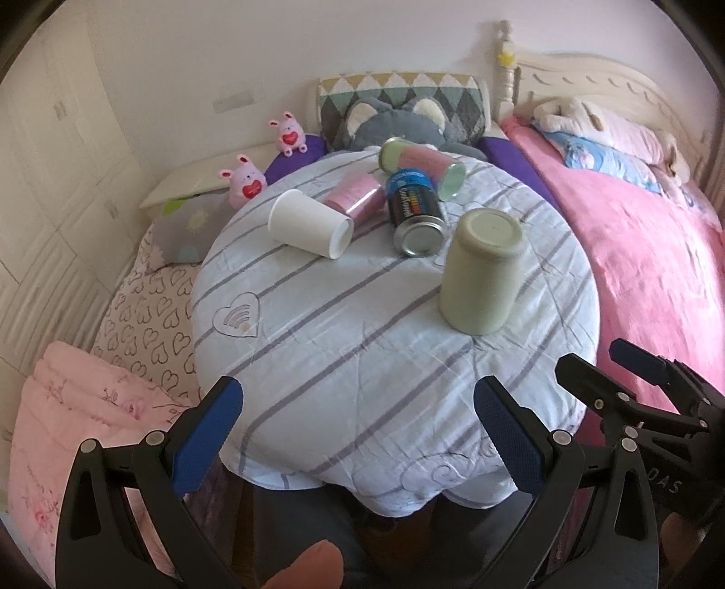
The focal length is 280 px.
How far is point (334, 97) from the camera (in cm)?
90.4
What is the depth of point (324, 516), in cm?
32.0
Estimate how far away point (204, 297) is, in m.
0.327
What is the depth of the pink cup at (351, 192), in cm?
36.2
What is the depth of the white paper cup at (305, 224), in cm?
33.6
